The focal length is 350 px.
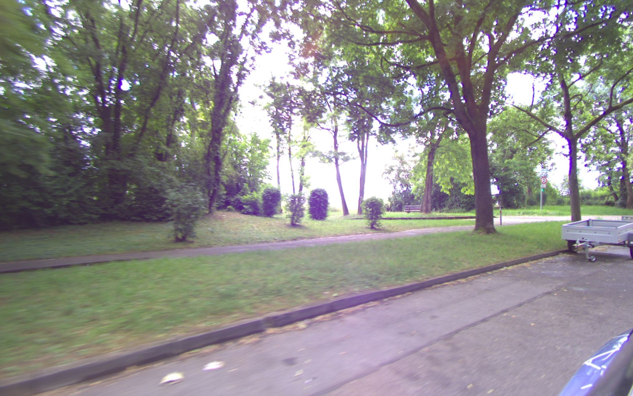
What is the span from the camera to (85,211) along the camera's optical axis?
12584mm

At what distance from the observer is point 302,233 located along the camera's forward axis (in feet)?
44.6

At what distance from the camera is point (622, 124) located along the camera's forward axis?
36.3 m

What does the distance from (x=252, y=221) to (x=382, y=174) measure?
37.5 meters

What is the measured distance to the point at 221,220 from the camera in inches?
619

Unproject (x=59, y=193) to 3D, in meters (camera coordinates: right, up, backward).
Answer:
(-8.26, 0.14, -11.20)

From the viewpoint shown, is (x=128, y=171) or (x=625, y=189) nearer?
(x=128, y=171)

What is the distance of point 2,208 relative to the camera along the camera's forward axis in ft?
33.5

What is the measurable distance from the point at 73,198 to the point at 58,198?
26.0 inches

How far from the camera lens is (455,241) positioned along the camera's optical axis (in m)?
9.46

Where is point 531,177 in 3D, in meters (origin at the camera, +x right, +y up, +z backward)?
(21.67, 1.97, -35.31)

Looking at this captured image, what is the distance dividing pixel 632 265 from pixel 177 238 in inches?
459

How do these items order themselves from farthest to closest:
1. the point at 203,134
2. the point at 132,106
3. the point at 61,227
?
the point at 203,134
the point at 132,106
the point at 61,227

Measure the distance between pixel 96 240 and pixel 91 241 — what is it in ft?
0.50

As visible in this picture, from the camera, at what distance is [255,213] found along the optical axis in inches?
771

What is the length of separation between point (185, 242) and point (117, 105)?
7.44 m

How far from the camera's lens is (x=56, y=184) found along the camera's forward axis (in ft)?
36.7

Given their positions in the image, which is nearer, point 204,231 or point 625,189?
point 204,231

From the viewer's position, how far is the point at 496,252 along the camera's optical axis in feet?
26.8

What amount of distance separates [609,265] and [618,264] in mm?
397

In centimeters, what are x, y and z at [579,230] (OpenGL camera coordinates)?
(662, -78, -883)

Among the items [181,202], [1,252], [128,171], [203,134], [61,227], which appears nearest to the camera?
[1,252]

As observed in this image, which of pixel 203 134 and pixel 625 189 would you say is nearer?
pixel 203 134
